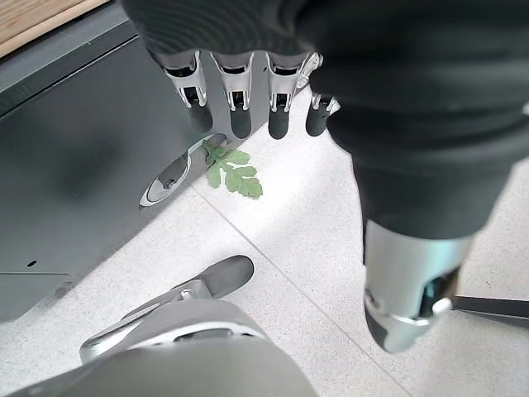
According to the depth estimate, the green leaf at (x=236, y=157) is sixty-eight centimetres from the camera.
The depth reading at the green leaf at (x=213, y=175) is sixty-five centimetres.
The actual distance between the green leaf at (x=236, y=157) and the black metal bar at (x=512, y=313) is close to sixty-eight centimetres.
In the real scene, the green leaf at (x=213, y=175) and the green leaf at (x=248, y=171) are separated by nine centimetres, point to point.
